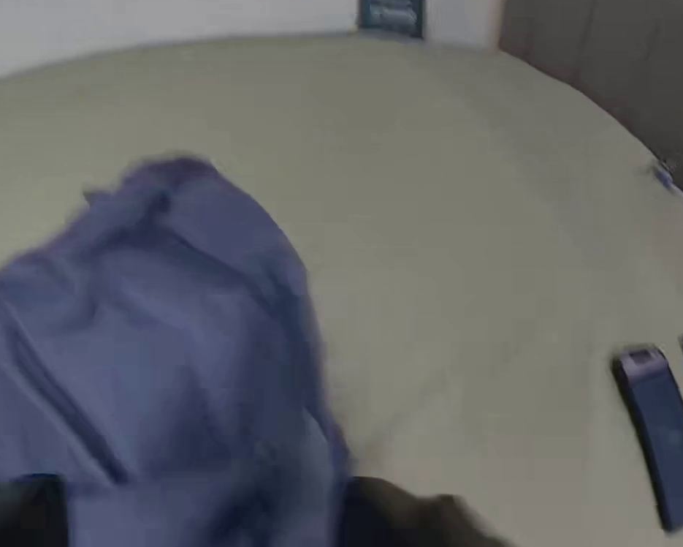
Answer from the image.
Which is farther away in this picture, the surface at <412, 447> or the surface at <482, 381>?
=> The surface at <482, 381> is the more distant one.
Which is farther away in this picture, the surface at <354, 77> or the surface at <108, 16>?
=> The surface at <108, 16> is the more distant one.
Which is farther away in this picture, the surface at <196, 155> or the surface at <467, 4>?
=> The surface at <467, 4> is the more distant one.
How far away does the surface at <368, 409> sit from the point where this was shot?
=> Maybe 25.6 cm.
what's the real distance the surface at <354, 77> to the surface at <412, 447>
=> Roughly 58.1 cm.
